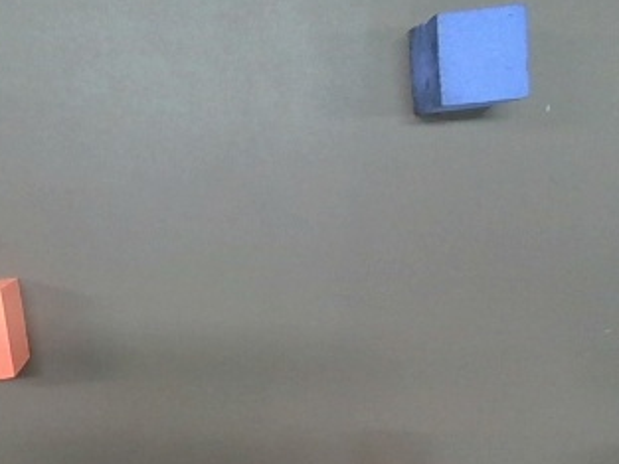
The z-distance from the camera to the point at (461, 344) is 0.611 m.
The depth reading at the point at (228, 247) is 0.574 m.
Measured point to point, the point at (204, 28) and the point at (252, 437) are 0.307 m apart.
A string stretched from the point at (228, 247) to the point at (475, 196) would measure 0.188 m.
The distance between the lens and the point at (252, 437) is 0.588 m.
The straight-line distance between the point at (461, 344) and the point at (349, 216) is 0.135 m.
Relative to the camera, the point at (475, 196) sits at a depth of 0.602 m.
